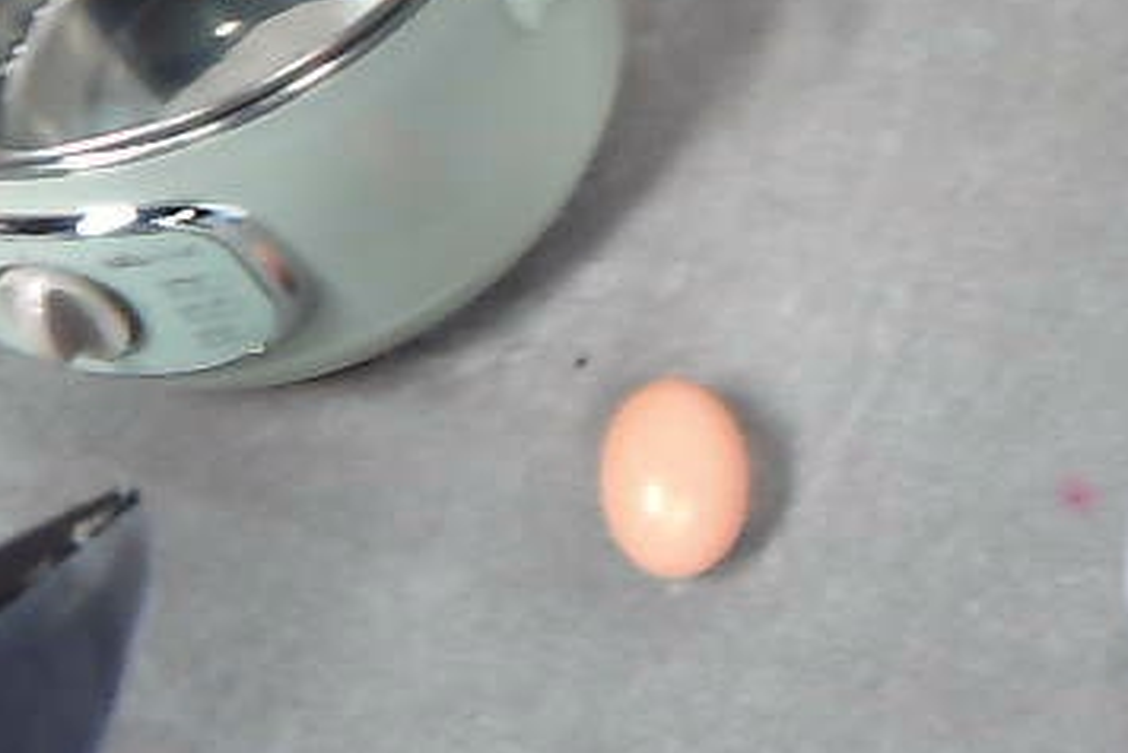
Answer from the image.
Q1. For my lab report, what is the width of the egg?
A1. 4.4 cm

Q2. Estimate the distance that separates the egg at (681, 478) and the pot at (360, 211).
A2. 11.7 cm

